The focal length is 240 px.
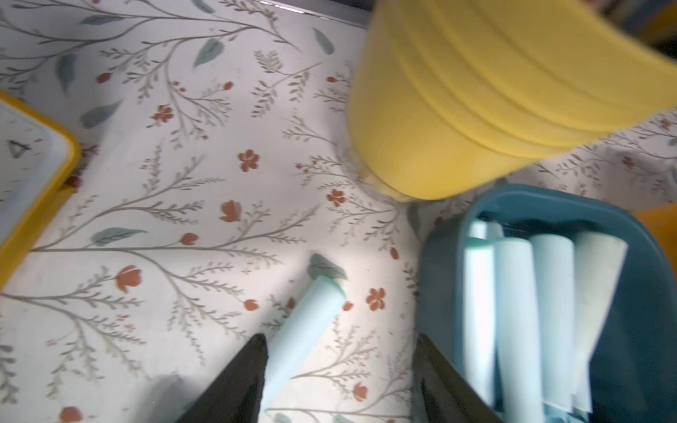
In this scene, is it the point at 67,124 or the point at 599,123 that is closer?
the point at 599,123

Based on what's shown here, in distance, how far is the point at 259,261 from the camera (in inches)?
6.82

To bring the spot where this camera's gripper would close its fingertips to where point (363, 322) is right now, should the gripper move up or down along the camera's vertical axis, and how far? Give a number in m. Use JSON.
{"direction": "down", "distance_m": 0.028}

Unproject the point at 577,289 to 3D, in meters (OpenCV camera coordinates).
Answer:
(0.163, 0.050, 0.161)

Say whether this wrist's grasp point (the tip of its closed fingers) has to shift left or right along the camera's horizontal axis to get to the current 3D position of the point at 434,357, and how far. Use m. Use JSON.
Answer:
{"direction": "right", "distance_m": 0.032}

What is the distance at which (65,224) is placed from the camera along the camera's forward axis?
6.08 inches

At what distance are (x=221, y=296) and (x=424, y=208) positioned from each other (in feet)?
0.56

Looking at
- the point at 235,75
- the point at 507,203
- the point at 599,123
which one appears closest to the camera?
the point at 599,123

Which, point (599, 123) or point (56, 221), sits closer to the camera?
point (599, 123)

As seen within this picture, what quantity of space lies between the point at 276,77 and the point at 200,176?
0.333 ft

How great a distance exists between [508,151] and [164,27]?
0.26m

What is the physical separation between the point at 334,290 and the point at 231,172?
0.11 m

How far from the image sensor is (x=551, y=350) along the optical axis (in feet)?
0.49

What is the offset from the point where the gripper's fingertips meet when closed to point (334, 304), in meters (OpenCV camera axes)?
(-0.002, 0.007, 0.060)

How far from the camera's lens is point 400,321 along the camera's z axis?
184 mm

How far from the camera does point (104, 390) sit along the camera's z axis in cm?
14.3

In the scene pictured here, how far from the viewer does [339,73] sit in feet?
0.71

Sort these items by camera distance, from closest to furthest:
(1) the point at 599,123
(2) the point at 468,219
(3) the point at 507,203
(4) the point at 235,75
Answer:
(1) the point at 599,123
(2) the point at 468,219
(3) the point at 507,203
(4) the point at 235,75

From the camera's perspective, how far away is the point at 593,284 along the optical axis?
0.16 m

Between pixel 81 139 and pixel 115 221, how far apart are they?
0.200 ft

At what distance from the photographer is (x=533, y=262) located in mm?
168

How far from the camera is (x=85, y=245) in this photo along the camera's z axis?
15.4 centimetres

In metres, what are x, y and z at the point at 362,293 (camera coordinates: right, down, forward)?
(0.019, 0.060, 0.183)

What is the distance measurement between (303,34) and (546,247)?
10.08 inches

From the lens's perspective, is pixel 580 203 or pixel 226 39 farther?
pixel 226 39

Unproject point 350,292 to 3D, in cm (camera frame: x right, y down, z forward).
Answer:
(0.9, 5.8, 18.1)

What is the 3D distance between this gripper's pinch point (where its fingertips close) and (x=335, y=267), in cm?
8.8
